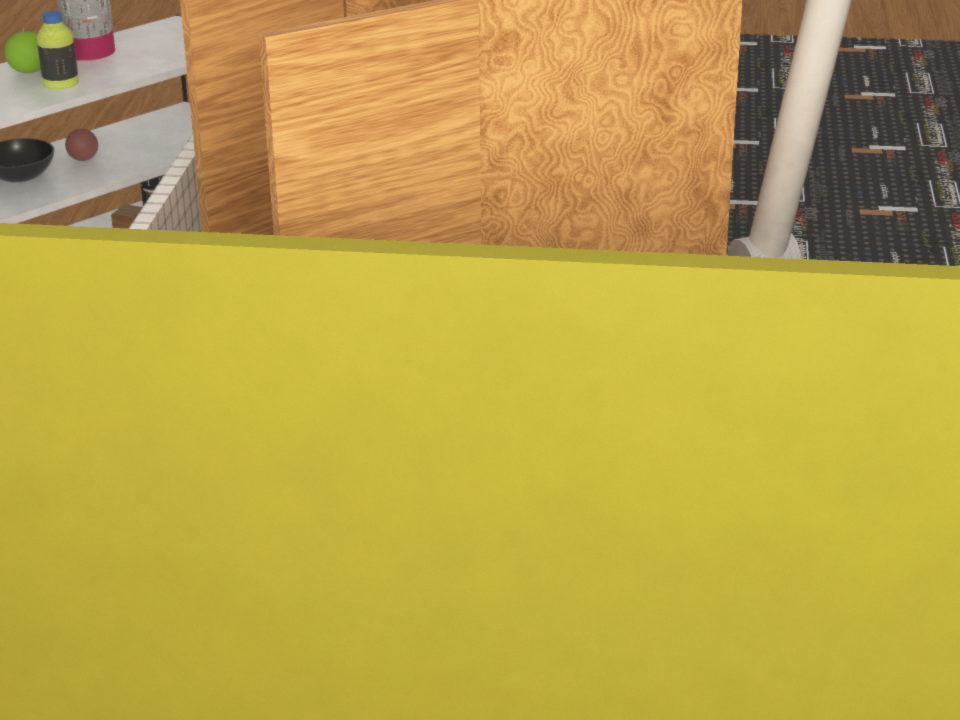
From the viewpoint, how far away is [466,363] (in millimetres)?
1287

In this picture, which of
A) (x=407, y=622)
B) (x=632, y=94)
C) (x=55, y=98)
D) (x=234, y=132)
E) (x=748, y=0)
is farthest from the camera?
(x=748, y=0)

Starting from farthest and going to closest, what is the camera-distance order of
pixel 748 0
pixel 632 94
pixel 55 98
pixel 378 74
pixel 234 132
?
pixel 748 0 > pixel 55 98 > pixel 234 132 > pixel 632 94 > pixel 378 74

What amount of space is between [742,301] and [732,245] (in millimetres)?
891

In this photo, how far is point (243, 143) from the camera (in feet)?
6.420

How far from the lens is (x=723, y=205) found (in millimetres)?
1782

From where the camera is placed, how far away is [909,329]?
123.1 cm

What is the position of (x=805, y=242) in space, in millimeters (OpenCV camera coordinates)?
(436, -158, 2456)

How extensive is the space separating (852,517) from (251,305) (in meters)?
0.453

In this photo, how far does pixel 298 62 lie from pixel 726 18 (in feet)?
1.370

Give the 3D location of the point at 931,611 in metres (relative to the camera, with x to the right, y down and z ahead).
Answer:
(0.331, 0.184, 1.342)

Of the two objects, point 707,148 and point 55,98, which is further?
point 55,98

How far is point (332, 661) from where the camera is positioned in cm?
143.6

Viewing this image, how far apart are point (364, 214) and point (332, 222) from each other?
0.031 metres

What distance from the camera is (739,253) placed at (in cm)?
210.4

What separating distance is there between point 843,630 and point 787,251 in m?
0.810

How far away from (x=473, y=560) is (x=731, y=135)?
57.8cm

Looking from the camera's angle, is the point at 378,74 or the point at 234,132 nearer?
the point at 378,74

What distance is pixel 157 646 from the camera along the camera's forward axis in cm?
145.0

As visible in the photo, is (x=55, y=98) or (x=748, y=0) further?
(x=748, y=0)

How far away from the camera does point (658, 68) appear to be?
1.684 meters

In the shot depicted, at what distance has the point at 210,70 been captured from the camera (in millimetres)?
1892

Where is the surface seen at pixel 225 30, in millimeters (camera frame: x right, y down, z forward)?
(-262, -339, 1886)
